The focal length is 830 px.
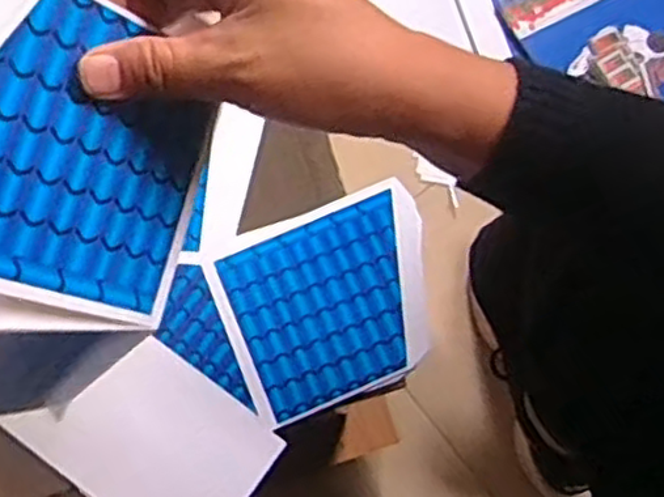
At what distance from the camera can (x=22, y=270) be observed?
312 millimetres

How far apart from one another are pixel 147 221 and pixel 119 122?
4.3 cm

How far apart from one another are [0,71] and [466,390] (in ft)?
2.049

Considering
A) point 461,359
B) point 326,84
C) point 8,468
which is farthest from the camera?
point 461,359

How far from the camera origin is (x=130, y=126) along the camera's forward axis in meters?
0.330

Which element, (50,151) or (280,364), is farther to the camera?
(280,364)

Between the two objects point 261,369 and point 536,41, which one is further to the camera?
point 536,41

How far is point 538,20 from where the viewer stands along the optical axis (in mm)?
898

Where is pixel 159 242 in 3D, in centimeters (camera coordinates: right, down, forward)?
(-7.3, -0.2, 35.2)

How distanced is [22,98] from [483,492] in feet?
2.135

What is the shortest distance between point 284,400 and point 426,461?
1.196ft

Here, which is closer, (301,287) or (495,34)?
(301,287)

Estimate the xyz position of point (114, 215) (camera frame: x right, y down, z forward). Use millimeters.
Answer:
(-87, -13, 334)

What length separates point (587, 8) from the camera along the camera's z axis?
0.899 m

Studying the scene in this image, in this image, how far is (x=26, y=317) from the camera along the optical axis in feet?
1.059

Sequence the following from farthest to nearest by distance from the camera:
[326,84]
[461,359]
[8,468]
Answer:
[461,359] → [8,468] → [326,84]

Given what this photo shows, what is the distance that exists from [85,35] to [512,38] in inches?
26.66

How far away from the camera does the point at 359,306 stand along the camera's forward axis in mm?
517

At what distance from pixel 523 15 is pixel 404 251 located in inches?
19.14

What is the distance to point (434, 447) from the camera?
82.8 centimetres

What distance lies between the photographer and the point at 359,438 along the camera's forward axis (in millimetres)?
759

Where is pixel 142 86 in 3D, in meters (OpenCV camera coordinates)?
(-0.071, -0.060, 0.310)

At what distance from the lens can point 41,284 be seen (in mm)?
319
